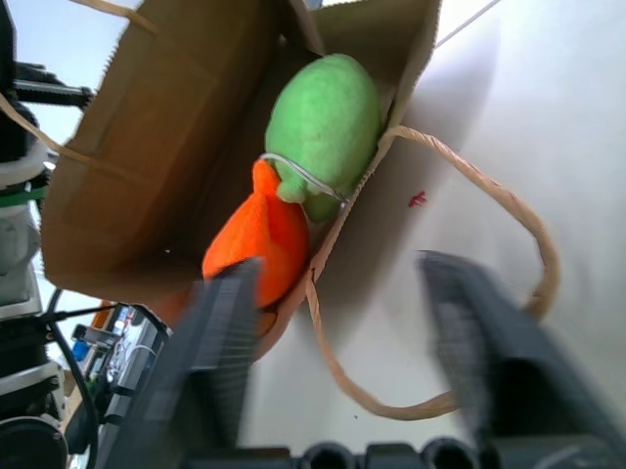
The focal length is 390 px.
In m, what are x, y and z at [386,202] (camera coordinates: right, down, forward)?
(0.048, -0.021, 0.240)

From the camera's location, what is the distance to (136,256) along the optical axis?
0.264 m

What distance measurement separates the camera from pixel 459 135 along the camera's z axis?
0.690 ft

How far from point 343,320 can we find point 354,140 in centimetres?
10.6

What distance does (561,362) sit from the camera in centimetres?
6.6

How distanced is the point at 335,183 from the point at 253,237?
0.165 feet

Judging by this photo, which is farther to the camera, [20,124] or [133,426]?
[20,124]

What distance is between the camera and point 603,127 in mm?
144

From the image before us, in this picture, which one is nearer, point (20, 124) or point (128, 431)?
point (128, 431)

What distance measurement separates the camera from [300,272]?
21.1 centimetres

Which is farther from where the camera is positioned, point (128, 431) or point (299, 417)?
point (299, 417)

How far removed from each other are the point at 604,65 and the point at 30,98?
11.54 inches

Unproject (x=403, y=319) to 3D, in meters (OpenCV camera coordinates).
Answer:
(0.047, 0.041, 0.192)

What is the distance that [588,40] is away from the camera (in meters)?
0.165

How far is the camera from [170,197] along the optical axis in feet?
0.862

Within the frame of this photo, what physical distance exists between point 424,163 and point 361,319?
97 millimetres

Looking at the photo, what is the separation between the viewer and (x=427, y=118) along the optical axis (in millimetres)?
239

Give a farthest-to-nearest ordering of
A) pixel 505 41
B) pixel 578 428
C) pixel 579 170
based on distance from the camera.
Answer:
pixel 505 41
pixel 579 170
pixel 578 428

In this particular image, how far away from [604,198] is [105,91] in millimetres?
227

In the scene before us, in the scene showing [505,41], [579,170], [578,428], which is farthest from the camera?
[505,41]

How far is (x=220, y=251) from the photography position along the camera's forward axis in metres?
0.194

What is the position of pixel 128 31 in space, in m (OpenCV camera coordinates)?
(-0.091, -0.104, 0.193)

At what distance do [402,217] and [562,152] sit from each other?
0.087m
